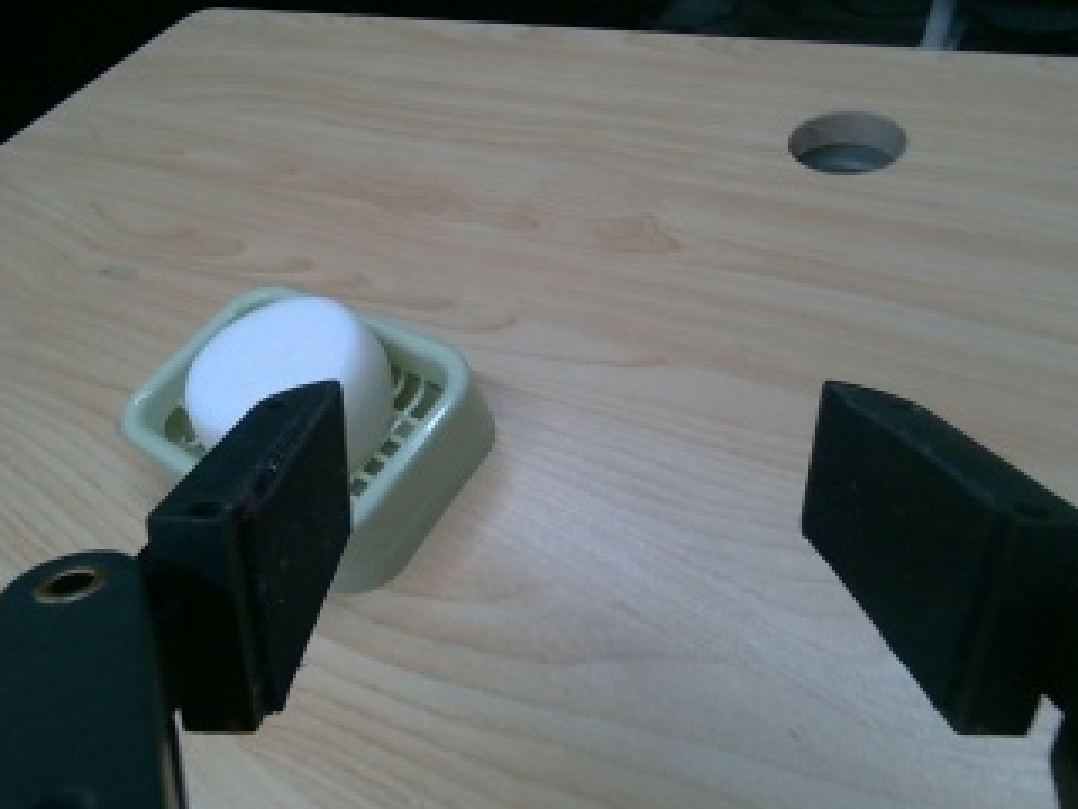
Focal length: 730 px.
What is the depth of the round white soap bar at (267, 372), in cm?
25.3
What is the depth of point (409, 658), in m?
0.221
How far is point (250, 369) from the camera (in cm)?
23.9
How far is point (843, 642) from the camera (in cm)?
19.9
